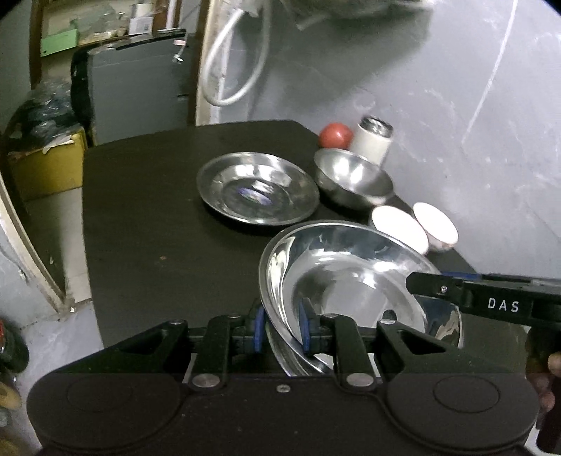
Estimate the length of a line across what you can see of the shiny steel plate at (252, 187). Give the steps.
True span ≈ 15.7 cm
Edges: (197, 186), (318, 191)
Span in pixels = √((318 − 197)² + (191 − 186)²) = 121 px
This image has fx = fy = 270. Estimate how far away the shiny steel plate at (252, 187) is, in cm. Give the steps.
Distance from the camera = focal length × true span / span in pixels = 270 × 15.7 / 121 = 35.0 cm
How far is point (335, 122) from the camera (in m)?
0.471
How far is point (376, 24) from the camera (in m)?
0.346
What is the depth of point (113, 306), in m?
0.203
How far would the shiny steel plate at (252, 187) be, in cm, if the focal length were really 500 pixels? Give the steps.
Distance from the camera = focal length × true span / span in pixels = 500 × 15.7 / 121 = 64.9 cm
